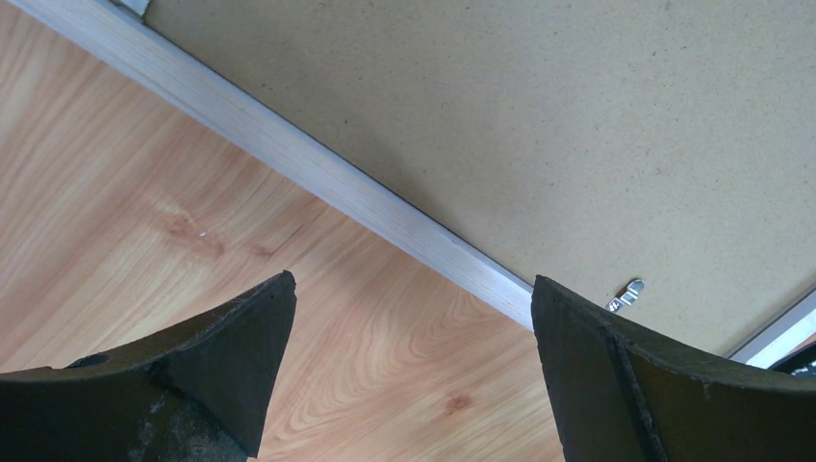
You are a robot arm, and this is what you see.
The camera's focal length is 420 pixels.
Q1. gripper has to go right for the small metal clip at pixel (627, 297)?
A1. yes

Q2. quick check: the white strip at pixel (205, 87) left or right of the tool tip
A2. The answer is left.

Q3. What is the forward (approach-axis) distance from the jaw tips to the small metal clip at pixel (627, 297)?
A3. Approximately 2.6 centimeters.

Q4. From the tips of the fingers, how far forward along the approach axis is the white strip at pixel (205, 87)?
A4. The white strip at pixel (205, 87) is 5.7 centimeters ahead.

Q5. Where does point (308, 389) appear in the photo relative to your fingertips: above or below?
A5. In the photo, point (308, 389) is below the fingertips.

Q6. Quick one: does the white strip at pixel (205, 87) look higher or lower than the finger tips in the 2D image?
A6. The white strip at pixel (205, 87) is higher in the 2D image.

